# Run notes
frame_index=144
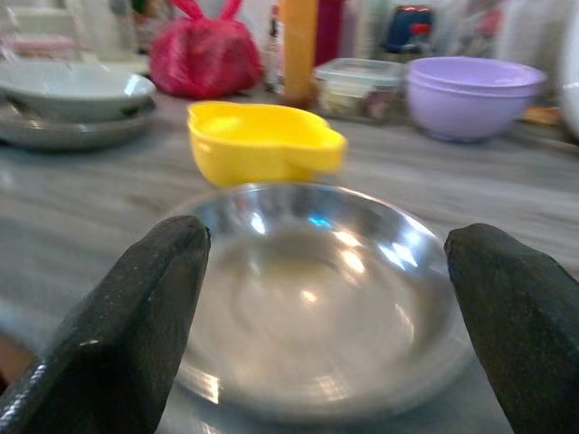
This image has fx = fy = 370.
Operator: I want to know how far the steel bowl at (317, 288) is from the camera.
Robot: 19.9 cm
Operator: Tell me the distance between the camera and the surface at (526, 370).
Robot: 6.6 cm
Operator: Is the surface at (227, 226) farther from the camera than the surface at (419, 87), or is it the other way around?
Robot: The surface at (419, 87)
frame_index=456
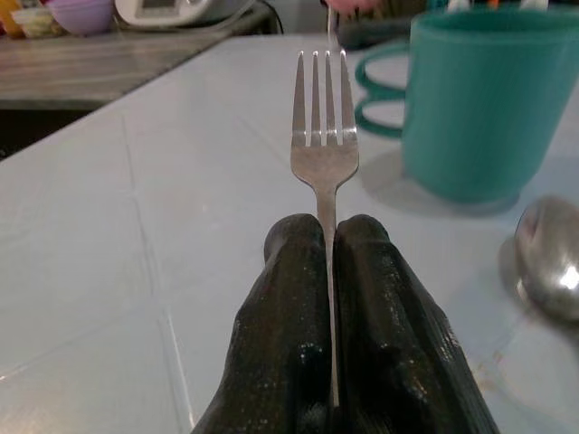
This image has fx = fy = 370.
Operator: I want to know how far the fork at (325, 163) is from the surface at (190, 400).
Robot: 9.6 cm
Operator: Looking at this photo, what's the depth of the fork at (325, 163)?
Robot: 12.1 cm
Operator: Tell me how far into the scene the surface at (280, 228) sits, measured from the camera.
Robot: 10.1 cm
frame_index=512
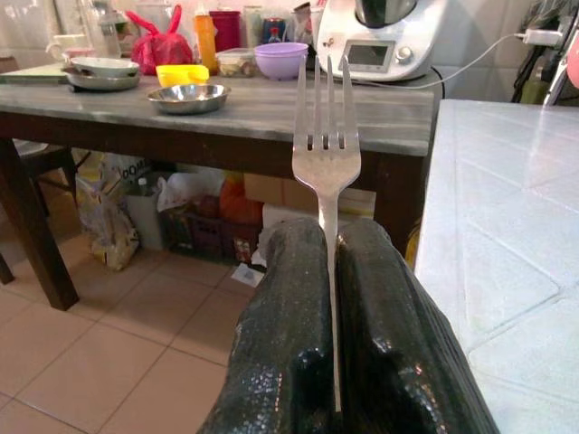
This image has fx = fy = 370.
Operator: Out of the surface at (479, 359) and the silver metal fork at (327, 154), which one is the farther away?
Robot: The surface at (479, 359)
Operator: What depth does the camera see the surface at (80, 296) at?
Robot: 128.8 cm
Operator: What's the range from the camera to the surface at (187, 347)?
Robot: 109.0 cm
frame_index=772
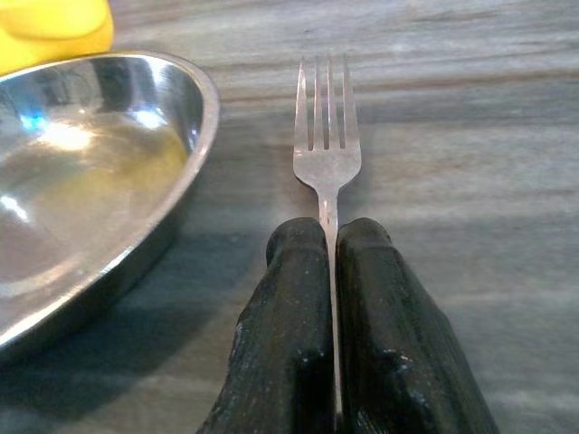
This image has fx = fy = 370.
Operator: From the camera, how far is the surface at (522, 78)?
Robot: 15.0 cm
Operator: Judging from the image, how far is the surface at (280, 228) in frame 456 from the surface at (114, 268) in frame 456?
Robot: 12.7 cm
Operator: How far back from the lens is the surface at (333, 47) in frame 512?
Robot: 90.3 cm
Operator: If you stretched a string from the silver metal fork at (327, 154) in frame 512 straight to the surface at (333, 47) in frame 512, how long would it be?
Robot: 87.0 cm
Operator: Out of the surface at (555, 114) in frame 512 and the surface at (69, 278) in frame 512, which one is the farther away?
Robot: The surface at (69, 278) in frame 512
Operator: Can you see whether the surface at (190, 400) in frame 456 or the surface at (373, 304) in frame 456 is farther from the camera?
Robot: The surface at (190, 400) in frame 456
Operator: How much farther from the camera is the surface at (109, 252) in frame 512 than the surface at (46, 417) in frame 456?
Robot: 125.4 cm
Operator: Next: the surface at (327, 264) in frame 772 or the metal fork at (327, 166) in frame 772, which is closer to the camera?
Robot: The surface at (327, 264) in frame 772
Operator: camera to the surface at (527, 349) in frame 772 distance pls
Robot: 7.9 cm
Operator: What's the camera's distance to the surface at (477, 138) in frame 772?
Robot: 12.9 cm
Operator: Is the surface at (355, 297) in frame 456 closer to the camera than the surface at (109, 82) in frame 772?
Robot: Yes
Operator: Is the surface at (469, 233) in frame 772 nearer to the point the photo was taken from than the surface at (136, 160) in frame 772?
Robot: Yes
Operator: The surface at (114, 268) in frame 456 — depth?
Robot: 19.0 cm
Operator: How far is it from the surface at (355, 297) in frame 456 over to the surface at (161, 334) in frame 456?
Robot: 11.5 cm
